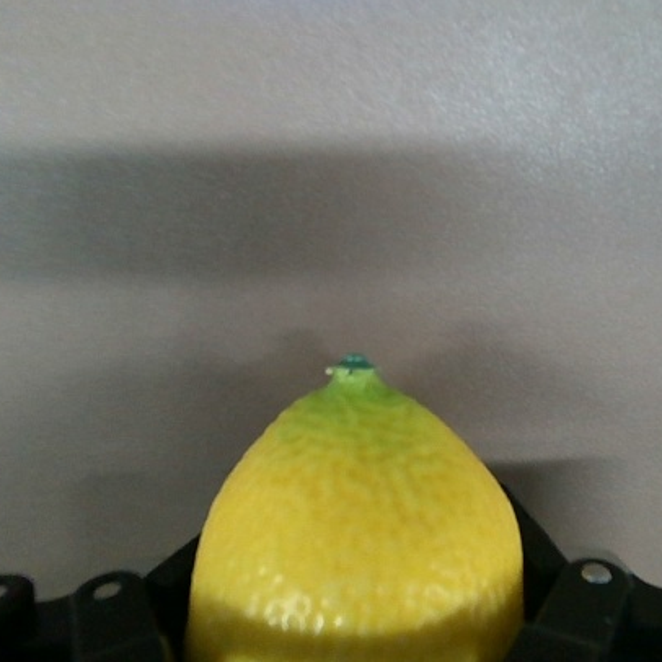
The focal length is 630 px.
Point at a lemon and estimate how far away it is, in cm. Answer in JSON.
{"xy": [359, 540], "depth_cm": 9.2}
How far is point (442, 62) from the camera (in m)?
0.142
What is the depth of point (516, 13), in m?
0.140
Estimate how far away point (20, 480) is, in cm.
15.7
